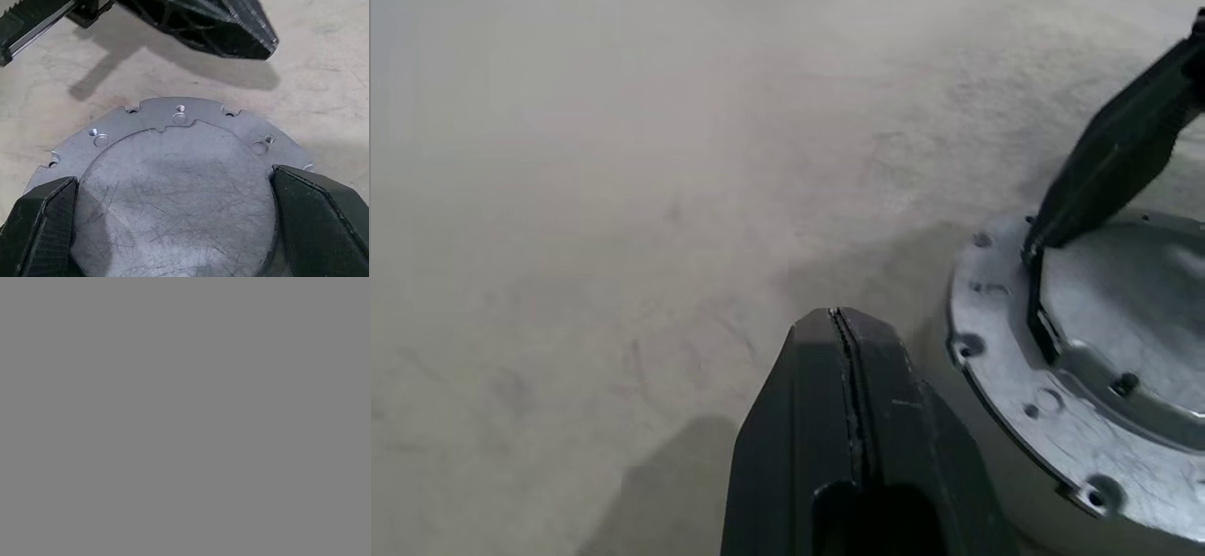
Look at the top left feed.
Q1. Estimate the depth separation of the spot at 10,82 relative to the silver-grey round lid at 168,240.
A1. approx. 6.6 centimeters

Q2. What's the range from the camera to the spot at 112,96?
A2. approx. 15.4 centimeters

Q3. Work out how far the spot at 133,43 is from the camera's viewpoint.
A3. approx. 17.1 centimeters

Q4. Are the camera and the spot at 49,13 separated by more than 20 centimeters? Reply YES or NO.
A4. NO

Q5. What's the camera's distance to the spot at 163,22?
A5. approx. 12.7 centimeters

Q6. What distance separates the spot at 18,13 from the camera?
A6. approx. 10.7 centimeters

Q7. How far off is the spot at 190,124 from whoever took this picture?
A7. approx. 11.5 centimeters

